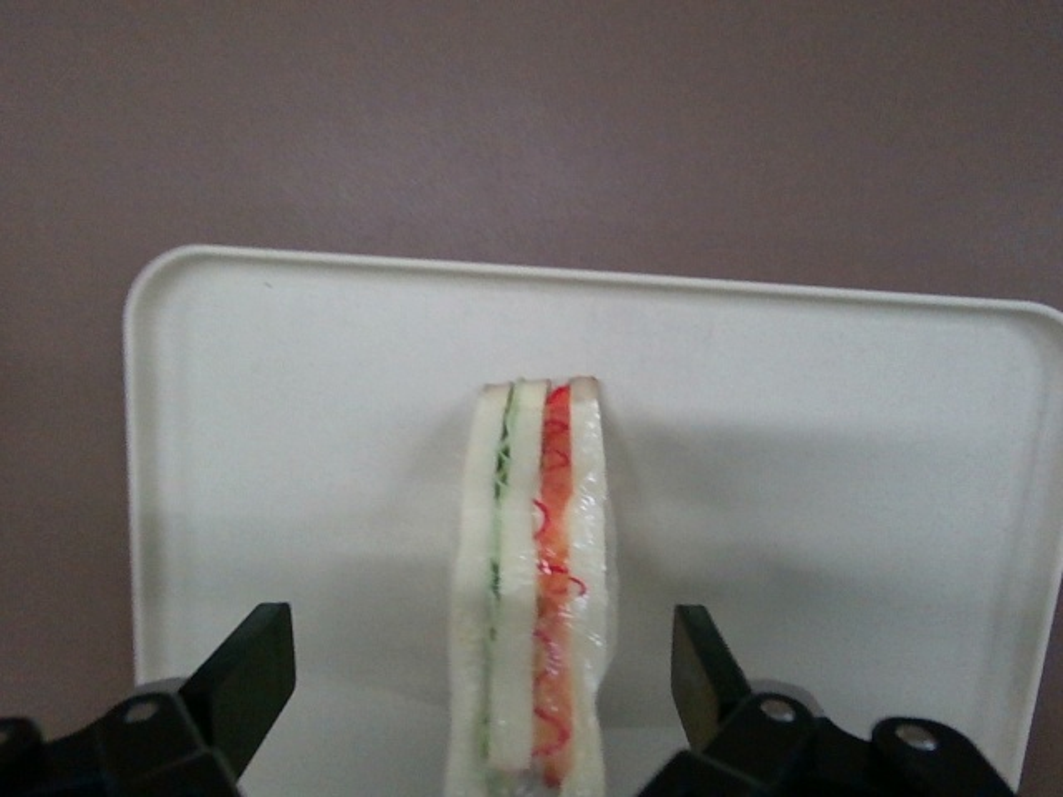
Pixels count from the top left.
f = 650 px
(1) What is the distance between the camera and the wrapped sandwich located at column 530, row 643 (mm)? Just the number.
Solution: 196
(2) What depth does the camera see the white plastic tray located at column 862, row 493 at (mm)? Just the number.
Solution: 258
